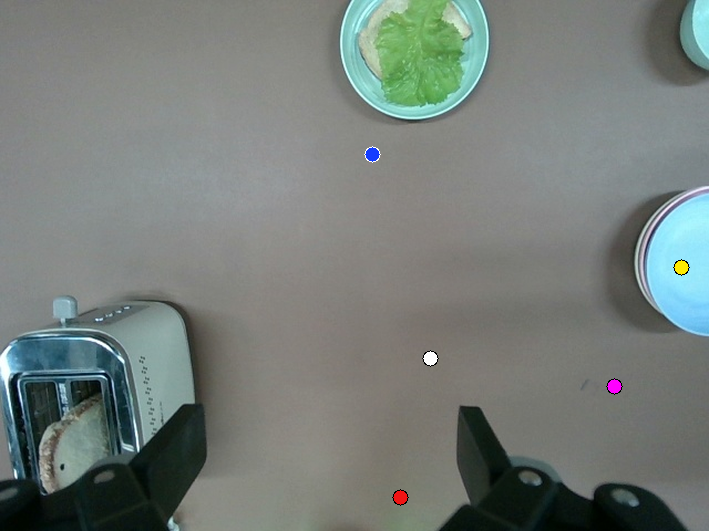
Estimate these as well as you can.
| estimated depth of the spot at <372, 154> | 60.9 cm |
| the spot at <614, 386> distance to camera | 65.3 cm |
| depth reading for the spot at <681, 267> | 60.1 cm |
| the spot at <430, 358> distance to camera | 64.9 cm |
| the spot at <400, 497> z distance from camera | 68.0 cm |
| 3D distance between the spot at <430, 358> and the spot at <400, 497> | 23.4 cm |
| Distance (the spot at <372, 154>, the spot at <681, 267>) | 46.5 cm |
